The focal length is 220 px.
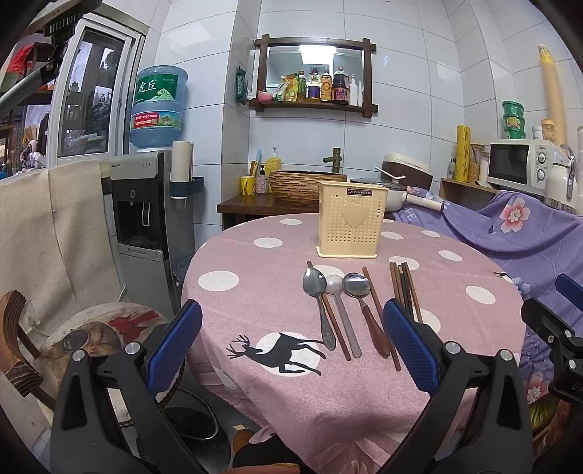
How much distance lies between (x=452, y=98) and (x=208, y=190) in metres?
1.679

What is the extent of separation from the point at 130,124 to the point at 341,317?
1070 mm

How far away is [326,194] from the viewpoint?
0.424 metres

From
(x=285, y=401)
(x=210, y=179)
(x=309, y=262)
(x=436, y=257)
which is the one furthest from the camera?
(x=210, y=179)

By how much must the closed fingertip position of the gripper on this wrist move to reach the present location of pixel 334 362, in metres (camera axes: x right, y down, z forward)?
(0.046, 0.099, 0.076)

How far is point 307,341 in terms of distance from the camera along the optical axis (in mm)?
238

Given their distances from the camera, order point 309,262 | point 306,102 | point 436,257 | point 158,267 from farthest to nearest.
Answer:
point 306,102 > point 158,267 > point 436,257 > point 309,262

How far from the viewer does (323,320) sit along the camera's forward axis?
0.904 feet

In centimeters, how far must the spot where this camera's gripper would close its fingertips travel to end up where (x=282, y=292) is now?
21.5

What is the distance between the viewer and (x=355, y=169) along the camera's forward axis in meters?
1.295

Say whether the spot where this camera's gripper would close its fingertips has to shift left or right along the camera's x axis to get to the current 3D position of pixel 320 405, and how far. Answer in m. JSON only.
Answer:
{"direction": "right", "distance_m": 0.026}

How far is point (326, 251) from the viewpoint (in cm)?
46.7

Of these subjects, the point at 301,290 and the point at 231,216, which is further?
the point at 231,216

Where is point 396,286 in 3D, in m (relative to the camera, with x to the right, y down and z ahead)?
(0.179, 0.087, 0.345)

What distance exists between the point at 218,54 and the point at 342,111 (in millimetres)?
789

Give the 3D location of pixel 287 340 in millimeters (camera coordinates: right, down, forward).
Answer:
(-4, 121, 240)

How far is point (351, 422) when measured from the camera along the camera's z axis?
14.5 centimetres

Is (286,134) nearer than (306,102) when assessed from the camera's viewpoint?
No

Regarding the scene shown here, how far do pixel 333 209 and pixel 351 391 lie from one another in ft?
1.089

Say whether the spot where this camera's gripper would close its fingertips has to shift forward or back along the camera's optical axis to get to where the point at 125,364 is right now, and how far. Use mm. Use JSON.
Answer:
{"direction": "back", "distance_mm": 79}

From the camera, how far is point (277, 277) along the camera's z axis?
0.383 metres

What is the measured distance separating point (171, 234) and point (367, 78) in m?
1.390

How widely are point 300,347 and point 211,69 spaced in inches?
46.37

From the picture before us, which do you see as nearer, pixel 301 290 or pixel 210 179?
pixel 301 290

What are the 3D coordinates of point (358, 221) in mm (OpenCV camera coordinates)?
(137, -28, 443)

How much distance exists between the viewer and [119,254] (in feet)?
2.807

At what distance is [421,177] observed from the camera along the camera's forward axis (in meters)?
1.033
